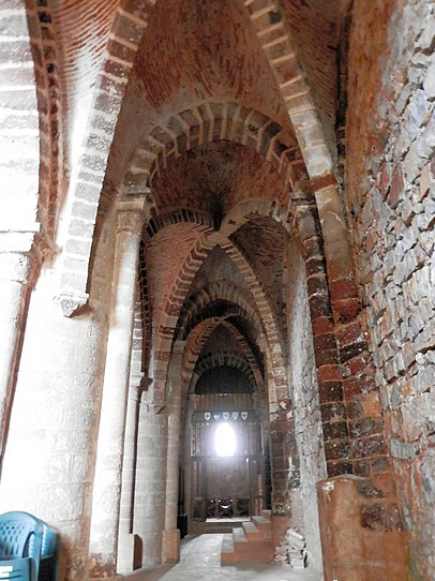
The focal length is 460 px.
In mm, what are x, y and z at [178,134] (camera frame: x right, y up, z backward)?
(-471, 1874, -5497)

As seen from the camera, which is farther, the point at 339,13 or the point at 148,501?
the point at 148,501

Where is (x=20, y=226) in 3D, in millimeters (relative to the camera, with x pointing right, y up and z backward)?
(-1671, 541, -3881)

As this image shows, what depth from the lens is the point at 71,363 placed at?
3.97 meters

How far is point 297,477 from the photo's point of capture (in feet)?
26.5

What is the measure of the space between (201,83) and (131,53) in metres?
1.32

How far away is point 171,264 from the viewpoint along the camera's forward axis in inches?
334

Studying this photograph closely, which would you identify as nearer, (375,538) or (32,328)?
(375,538)

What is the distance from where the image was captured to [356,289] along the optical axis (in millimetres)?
4012

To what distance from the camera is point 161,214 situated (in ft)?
24.2

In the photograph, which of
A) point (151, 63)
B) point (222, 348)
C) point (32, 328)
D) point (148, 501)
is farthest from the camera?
point (222, 348)

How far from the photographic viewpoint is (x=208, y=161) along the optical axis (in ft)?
24.1

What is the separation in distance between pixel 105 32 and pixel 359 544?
15.7ft

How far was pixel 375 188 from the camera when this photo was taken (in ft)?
11.4

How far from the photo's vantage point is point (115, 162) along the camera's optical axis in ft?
16.1

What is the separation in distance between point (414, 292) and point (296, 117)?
2410 millimetres

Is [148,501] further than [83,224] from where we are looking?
Yes

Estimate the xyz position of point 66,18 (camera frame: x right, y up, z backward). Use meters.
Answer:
(-1.38, 2.49, -4.20)

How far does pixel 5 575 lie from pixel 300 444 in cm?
559

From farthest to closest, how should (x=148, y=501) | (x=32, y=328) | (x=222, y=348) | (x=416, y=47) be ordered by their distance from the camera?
(x=222, y=348), (x=148, y=501), (x=32, y=328), (x=416, y=47)

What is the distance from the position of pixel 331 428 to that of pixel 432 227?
209 centimetres

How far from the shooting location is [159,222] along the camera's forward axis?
24.1 feet

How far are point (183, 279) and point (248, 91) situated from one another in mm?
3961
